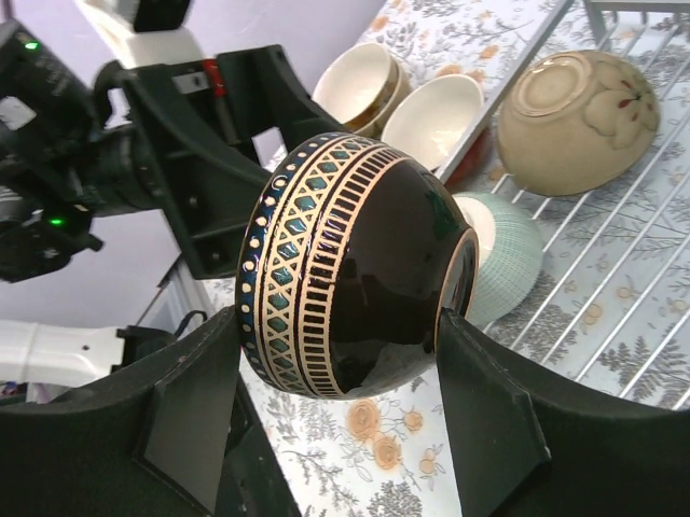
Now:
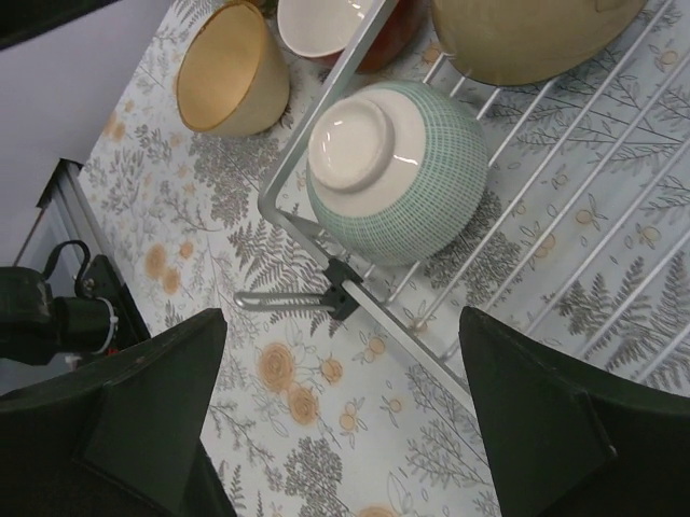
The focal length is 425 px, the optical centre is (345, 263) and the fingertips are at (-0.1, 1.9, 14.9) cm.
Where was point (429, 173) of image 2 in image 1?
[499, 253]
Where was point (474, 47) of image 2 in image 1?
[529, 171]
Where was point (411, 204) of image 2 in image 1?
[486, 275]
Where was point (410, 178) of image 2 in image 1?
[485, 256]
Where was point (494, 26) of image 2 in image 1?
[543, 157]
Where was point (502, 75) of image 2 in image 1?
[551, 189]
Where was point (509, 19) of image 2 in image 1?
[552, 155]
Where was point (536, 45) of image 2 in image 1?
[573, 170]
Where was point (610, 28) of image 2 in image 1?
[628, 158]
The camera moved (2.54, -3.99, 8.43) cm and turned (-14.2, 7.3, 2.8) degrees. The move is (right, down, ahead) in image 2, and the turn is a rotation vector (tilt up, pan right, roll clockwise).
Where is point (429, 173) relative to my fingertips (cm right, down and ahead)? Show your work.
In image 1: (499, 253)
Lens distortion: small
Without the rotation = (499, 253) rotated by (14.2, -7.3, -2.8) degrees = (441, 141)
Shift in y = 141 − 173 = -32 px
Pixels from centre = 141 − 263 = -122 px
Depth = (focal length × move down − pixels from centre × move ahead) ÷ shift = (425 × (-3.99) − (-122) × 8.43) ÷ (-32) = (-1695.75 − (-1028.46)) ÷ (-32) = -667.29 ÷ (-32) = 20.9 cm
Right of the camera = (x − centre x) × depth ÷ focal length = (429 − 345) × 20.9 ÷ 425 = 4.1 cm
Down from the camera = (y − centre y) × depth ÷ focal length = (173 − 263) × 20.9 ÷ 425 = -4.4 cm
Offset = (right, down, depth) − fingertips = (4.1, -4.4, 20.9) − (-0.1, 1.9, 14.9) = (4.2, -6.3, 6.0) cm
Between the fingers? no
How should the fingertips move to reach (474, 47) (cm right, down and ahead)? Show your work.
In image 1: (529, 171)
Lens distortion: small
Without the rotation = (529, 171) rotated by (14.2, -7.3, -2.8) degrees = (474, 51)
Shift in y = 51 − 47 = 4 px, too small to triangulate
Depth ≈ 21.8 cm
Right of the camera = (x − centre x) × depth ÷ focal length = (474 − 345) × 21.8 ÷ 425 = 6.6 cm
Down from the camera = (y − centre y) × depth ÷ focal length = (47 − 263) × 21.8 ÷ 425 = -11.1 cm
Offset = (right, down, depth) − fingertips = (6.6, -11.1, 21.8) − (-0.1, 1.9, 14.9) = (6.7, -13.0, 6.9) cm
Between the fingers? no
